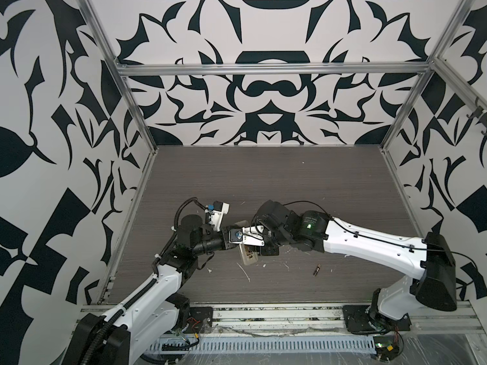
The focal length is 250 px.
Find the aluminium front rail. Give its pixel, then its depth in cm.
(406, 320), 74.9 cm
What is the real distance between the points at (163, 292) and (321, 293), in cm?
51.3
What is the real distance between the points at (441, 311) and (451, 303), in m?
0.047
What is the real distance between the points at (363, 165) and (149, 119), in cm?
103.7
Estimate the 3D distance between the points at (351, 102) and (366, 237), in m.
0.772
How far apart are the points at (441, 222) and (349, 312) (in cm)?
48.4
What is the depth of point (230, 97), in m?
1.065
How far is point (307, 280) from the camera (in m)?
0.830
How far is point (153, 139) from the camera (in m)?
1.233
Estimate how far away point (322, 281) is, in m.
0.831
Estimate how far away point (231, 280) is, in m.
0.839
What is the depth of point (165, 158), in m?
1.235
